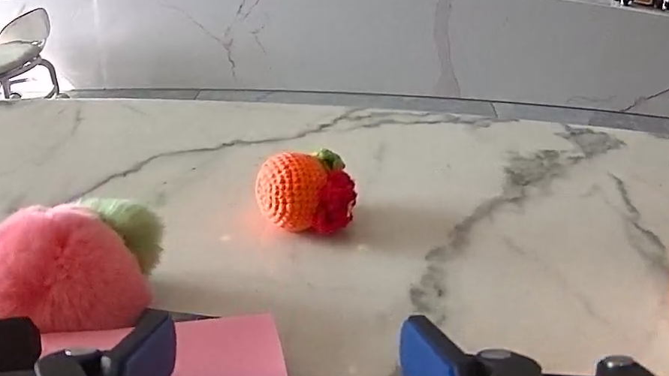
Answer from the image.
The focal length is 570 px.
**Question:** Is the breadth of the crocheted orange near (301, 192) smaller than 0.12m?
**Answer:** yes

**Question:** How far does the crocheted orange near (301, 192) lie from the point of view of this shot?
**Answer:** approximately 0.29m

